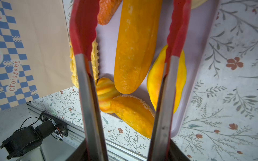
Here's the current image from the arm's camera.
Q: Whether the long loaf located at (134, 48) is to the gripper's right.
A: Yes
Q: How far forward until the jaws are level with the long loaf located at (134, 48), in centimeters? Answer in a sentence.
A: The axial distance from the jaws to the long loaf located at (134, 48) is 8.6 cm.
